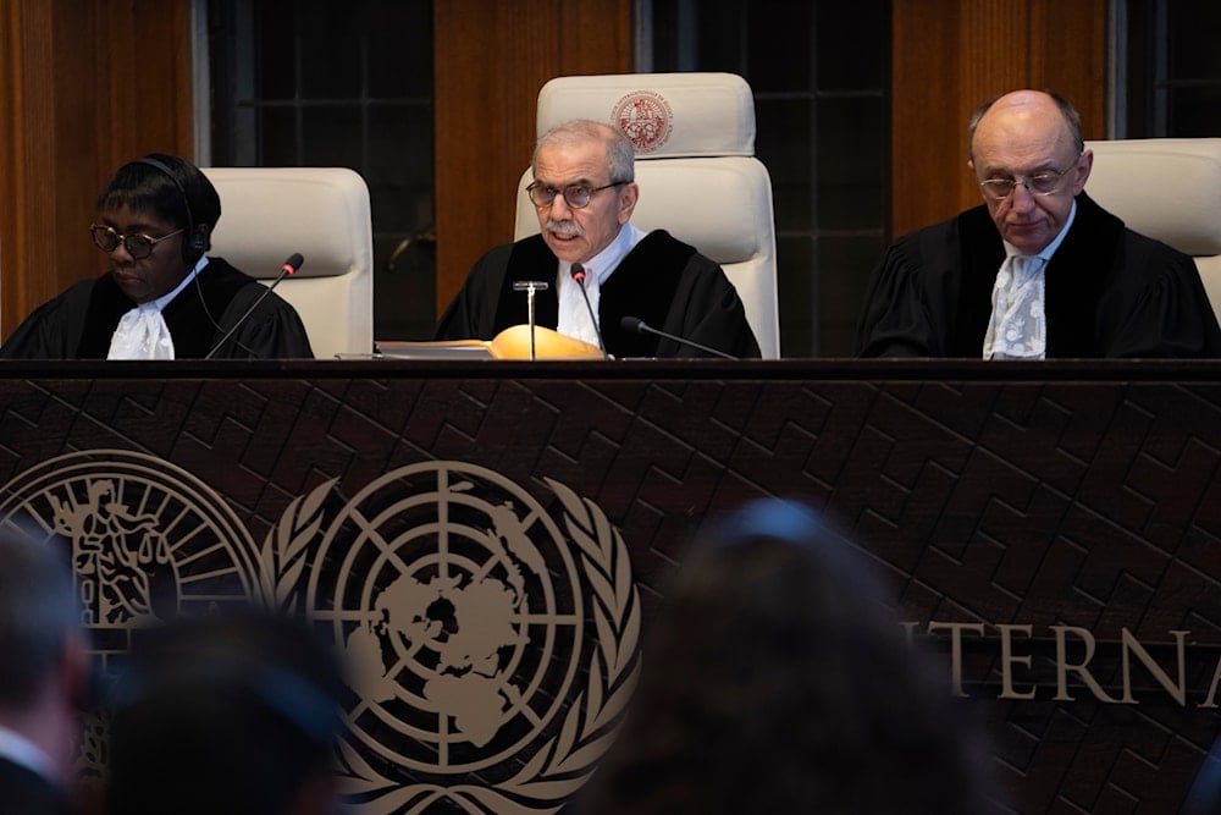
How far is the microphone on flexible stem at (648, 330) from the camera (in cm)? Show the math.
Edge pixels: (620, 324), (739, 358)
Real size ~ 20.3 cm
Apparent size = sqrt((739 - 620)**2 + (358 - 324)**2) = 124 px
Focal length ~ 3690 px
Depth = focal length * real size / apparent size = 3690 * 20.3 / 124 = 604.1 cm
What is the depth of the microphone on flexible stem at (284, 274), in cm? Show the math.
Edge pixels: (300, 253), (210, 358)
Real size ~ 26.3 cm
Apparent size = sqrt((300 - 210)**2 + (358 - 253)**2) = 138 px
Depth = focal length * real size / apparent size = 3690 * 26.3 / 138 = 703.2 cm
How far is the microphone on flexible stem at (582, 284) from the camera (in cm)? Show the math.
Edge pixels: (577, 263), (603, 357)
Real size ~ 18.7 cm
Apparent size = sqrt((603 - 577)**2 + (357 - 263)**2) = 98 px
Depth = focal length * real size / apparent size = 3690 * 18.7 / 98 = 704.1 cm
